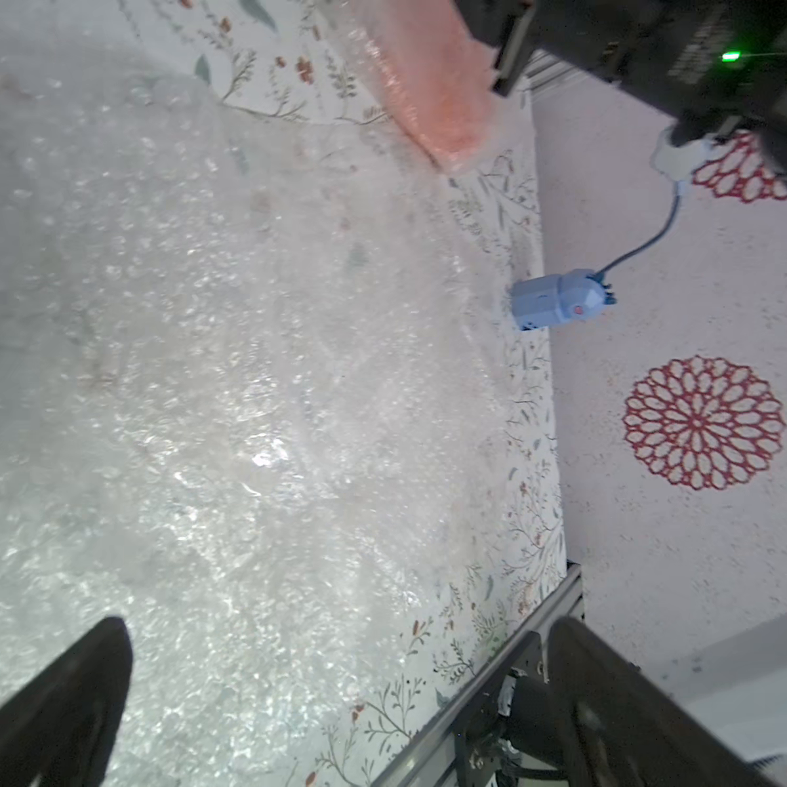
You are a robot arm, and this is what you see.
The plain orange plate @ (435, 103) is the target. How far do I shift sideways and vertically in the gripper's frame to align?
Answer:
right: 7.5 cm / up: 12.4 cm
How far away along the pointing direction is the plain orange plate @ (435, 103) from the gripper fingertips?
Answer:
approximately 38.2 cm
